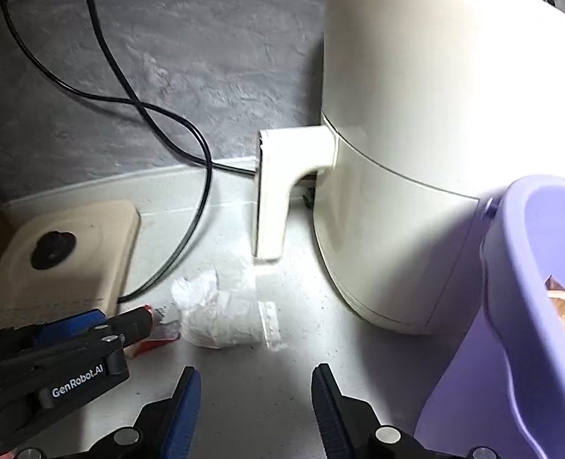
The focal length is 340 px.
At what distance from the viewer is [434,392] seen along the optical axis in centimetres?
17.5

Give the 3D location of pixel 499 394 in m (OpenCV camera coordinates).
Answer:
(0.074, 0.051, 0.086)

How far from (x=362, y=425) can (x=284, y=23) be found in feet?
1.125

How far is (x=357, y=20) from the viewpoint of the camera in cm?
16.4

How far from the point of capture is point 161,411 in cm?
8.2

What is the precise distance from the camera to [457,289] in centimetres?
20.2

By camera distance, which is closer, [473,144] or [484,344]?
[484,344]

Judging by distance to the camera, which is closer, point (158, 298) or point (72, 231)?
point (158, 298)

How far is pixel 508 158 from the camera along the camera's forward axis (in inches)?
5.80

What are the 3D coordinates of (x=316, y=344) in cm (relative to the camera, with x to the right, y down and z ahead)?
(2.7, 8.7, 24.8)

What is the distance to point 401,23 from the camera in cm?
13.6

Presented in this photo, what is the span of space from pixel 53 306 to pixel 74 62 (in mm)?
249

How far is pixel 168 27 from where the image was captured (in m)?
0.279

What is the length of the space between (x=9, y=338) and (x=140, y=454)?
0.140 m

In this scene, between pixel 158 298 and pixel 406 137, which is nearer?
pixel 406 137

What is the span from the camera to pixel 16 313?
227 millimetres

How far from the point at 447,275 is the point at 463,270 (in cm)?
1.1
